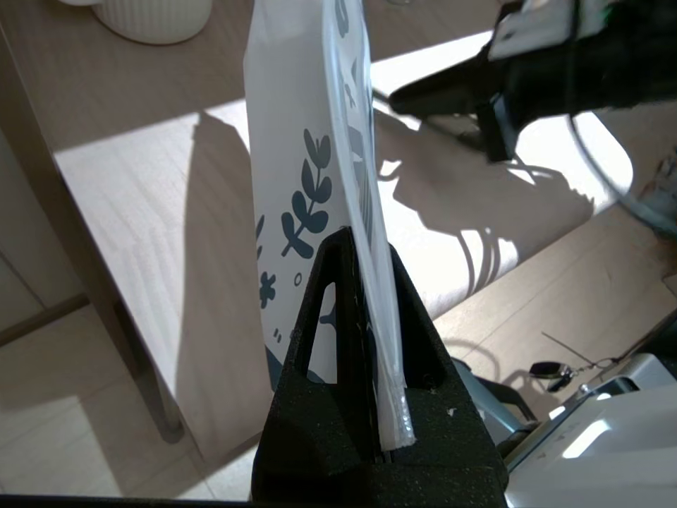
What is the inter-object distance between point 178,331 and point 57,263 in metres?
0.668

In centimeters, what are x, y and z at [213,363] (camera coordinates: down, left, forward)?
(6.3, 7.4, 26.5)

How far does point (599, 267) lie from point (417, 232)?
1319mm

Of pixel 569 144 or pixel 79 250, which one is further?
pixel 569 144

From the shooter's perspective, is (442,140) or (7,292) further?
(7,292)

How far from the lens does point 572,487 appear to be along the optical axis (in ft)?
1.185

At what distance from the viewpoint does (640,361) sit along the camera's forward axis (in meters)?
0.533

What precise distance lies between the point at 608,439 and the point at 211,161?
1.376 feet

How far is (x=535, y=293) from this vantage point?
52.16 inches

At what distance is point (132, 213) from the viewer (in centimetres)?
28.5

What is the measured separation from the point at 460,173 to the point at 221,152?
0.187 meters

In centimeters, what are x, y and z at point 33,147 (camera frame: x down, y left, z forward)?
(-6.0, 17.0, 24.7)

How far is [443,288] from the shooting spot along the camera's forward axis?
0.331m

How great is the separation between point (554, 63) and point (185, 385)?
28.6 centimetres

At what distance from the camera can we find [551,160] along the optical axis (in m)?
0.417

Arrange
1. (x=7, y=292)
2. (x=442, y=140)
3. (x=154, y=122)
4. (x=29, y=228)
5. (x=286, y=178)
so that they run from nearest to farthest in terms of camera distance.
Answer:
(x=286, y=178)
(x=154, y=122)
(x=442, y=140)
(x=29, y=228)
(x=7, y=292)

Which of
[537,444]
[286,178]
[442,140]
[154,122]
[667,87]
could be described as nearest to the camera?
[286,178]

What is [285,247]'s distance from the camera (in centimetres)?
16.8

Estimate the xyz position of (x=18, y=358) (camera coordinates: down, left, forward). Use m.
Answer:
(0.219, 0.671, 0.924)

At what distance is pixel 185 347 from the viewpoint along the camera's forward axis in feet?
0.863

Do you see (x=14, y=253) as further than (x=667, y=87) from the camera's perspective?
Yes

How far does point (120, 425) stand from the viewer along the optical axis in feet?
3.062

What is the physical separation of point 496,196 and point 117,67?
304 millimetres
